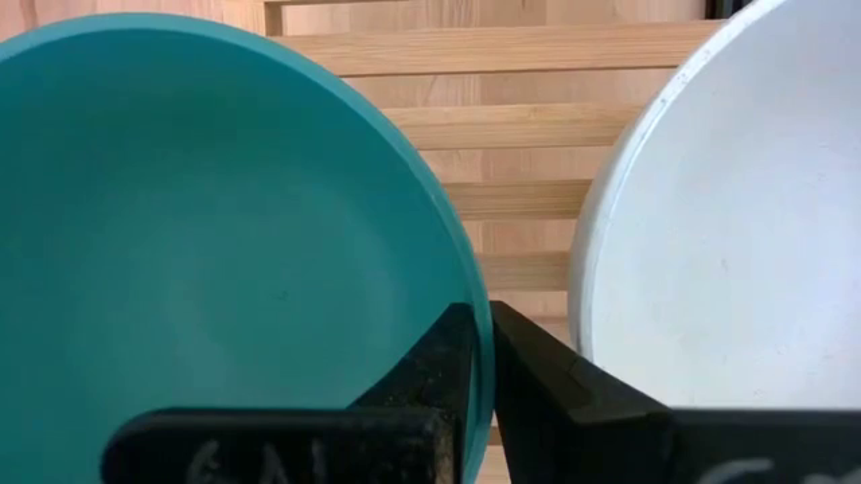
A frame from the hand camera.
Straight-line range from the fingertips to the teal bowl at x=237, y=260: 0.074 m.
